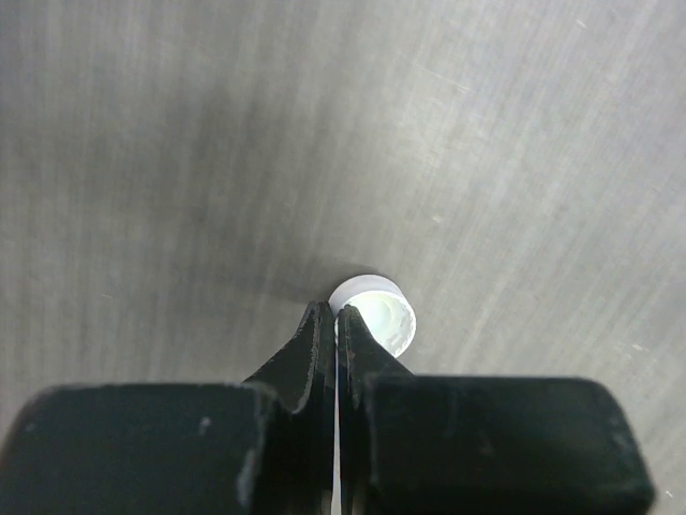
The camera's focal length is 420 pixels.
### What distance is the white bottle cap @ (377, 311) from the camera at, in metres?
approximately 0.154 m

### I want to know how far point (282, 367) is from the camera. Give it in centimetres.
approximately 8.9 cm

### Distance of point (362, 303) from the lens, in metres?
approximately 0.151 m

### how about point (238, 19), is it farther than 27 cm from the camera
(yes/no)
no

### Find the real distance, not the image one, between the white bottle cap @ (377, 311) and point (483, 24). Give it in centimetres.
approximately 9.7 cm

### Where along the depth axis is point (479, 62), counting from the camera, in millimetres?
approximately 123 mm

